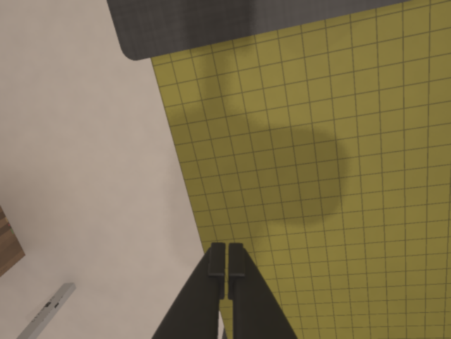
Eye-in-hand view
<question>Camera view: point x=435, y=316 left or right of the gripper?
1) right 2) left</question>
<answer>1) right</answer>
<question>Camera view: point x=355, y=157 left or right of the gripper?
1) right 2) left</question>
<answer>1) right</answer>
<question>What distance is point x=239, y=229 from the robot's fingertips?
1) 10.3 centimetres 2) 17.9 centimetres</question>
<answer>1) 10.3 centimetres</answer>
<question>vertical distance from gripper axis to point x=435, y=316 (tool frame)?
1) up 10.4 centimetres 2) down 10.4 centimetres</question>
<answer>2) down 10.4 centimetres</answer>
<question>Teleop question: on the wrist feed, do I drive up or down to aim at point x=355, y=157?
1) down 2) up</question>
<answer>2) up</answer>
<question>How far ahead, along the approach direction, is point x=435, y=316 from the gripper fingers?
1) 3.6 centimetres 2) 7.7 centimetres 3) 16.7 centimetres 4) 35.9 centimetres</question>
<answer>2) 7.7 centimetres</answer>
